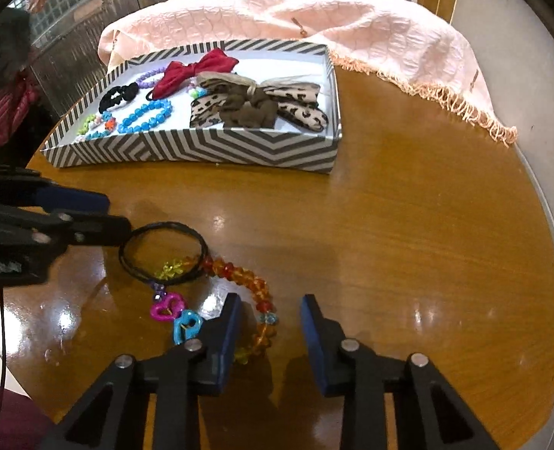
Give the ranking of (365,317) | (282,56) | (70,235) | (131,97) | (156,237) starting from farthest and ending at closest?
1. (282,56)
2. (131,97)
3. (156,237)
4. (365,317)
5. (70,235)

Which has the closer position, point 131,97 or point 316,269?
point 316,269

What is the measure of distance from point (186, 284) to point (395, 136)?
223 millimetres

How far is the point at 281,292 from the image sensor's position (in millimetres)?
128

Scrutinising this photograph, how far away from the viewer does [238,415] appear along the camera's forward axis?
94 millimetres

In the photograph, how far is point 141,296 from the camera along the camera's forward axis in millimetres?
125

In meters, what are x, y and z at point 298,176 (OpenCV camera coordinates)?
(0.016, -0.036, 0.169)

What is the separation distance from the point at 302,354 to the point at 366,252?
0.074 m

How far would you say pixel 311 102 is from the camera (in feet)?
0.583

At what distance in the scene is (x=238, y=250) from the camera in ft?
0.460

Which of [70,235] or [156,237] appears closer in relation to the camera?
[70,235]

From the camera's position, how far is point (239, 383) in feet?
0.339

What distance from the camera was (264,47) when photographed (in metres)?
0.261

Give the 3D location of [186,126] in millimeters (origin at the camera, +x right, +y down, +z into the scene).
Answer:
(-86, -97, 201)

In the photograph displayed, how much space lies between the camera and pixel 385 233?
0.480 feet

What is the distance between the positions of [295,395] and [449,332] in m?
0.108

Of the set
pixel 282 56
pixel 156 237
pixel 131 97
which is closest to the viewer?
pixel 156 237

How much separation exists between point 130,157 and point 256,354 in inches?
7.40

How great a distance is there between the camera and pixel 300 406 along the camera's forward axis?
97 mm

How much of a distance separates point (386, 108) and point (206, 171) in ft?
0.688

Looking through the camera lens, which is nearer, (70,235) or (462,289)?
(70,235)

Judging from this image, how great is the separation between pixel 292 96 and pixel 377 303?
17.2 cm

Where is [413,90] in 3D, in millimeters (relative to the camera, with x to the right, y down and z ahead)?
(200, -200, 257)
